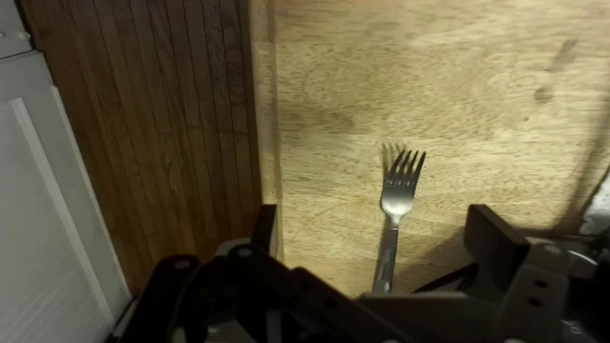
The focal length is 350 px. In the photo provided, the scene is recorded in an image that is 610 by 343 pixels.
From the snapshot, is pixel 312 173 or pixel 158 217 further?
pixel 158 217

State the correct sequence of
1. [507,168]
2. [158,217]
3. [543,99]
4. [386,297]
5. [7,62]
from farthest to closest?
[158,217]
[7,62]
[507,168]
[543,99]
[386,297]

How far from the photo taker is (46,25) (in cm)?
114.0

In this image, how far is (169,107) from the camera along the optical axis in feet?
4.077

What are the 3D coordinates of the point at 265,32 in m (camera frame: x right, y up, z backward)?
(-0.028, 0.095, -0.235)

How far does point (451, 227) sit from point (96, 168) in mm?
1473

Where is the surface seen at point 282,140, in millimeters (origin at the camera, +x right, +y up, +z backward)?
(-19, 26, -273)

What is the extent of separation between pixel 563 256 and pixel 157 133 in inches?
53.43

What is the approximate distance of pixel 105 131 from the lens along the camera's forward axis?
131.7 cm

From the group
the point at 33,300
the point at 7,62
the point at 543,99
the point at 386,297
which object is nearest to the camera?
the point at 386,297

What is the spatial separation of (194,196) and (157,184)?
0.152 meters

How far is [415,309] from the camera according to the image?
9.1 centimetres

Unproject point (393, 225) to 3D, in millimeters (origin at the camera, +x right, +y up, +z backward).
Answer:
(74, -44, -298)

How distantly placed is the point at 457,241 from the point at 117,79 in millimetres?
1255

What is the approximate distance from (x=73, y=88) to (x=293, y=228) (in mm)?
1284

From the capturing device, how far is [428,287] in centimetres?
33.5

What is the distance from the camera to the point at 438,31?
0.737ft

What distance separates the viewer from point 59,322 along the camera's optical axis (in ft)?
4.436

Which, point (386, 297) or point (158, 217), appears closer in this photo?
point (386, 297)

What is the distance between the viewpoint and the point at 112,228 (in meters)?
1.565

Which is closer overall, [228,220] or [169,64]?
[169,64]

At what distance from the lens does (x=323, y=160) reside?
279mm

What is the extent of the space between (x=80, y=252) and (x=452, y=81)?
5.287ft
